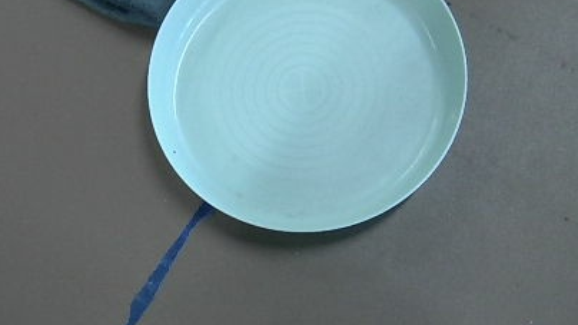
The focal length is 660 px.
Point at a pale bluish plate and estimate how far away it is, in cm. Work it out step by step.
Pixel: (306, 82)
Edge pixels: (148, 82), (465, 82)
Span in the image = 465 - 148 = 317 px
Physical span ≈ 18.8 cm
Distance = focal length * physical span / span in the image = 660 * 18.8 / 317 = 39.1 cm
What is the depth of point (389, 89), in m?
0.40
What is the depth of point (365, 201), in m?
0.38
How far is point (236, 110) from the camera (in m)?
0.41
